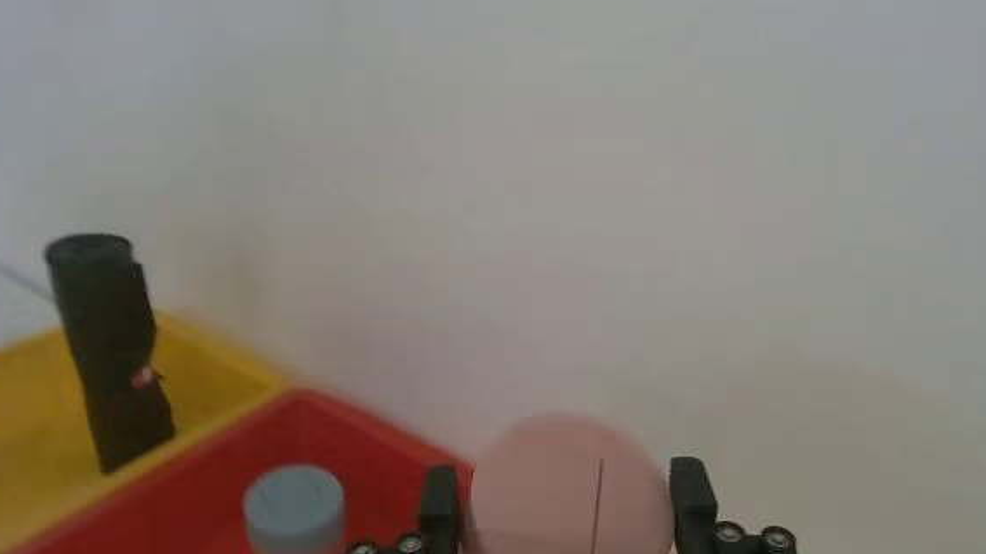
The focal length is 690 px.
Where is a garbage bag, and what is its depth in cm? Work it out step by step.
Location: (108, 342)
Opposite edges: (71, 359), (155, 337)
Apparent size = sqrt((155 - 71)**2 + (359 - 337)**2) = 87 px
Physical size ~ 5.1 cm
Depth = focal length * physical size / apparent size = 690 * 5.1 / 87 = 40.4 cm
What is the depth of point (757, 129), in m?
0.28
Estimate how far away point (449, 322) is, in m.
0.41
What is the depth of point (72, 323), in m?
0.40
